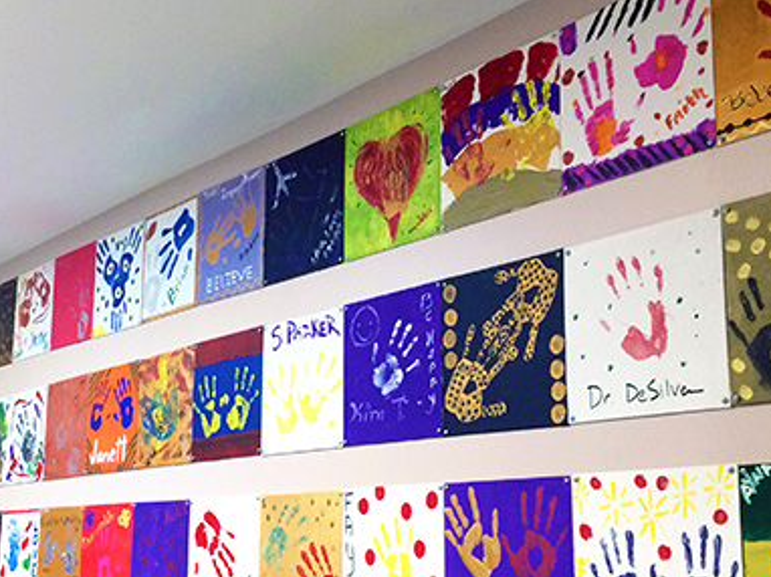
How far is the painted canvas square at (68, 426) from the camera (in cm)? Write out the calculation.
Edges: (70, 379), (63, 477)
True span ≈ 28.9 cm
Apparent span = √((70 − 63)² + (477 − 379)²) = 98 px
Focal length ≈ 1060 px
Distance from the camera = focal length × true span / apparent span = 1060 × 28.9 / 98 = 312.6 cm
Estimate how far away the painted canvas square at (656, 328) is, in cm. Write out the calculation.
Edges: (655, 223), (654, 415)
True span ≈ 29.2 cm
Apparent span = √((655 − 654)² + (415 − 223)²) = 192 px
Distance from the camera = focal length × true span / apparent span = 1060 × 29.2 / 192 = 161.2 cm
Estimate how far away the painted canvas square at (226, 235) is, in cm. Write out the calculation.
Edges: (231, 179), (229, 297)
True span ≈ 28.5 cm
Apparent span = √((231 − 229)² + (297 − 179)²) = 118 px
Distance from the camera = focal length × true span / apparent span = 1060 × 28.5 / 118 = 256.0 cm
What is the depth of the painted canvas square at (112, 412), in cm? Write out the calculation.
Edges: (112, 367), (112, 471)
True span ≈ 28.4 cm
Apparent span = 471 − 367 = 104 px
Distance from the camera = focal length × true span / apparent span = 1060 × 28.4 / 104 = 289.5 cm
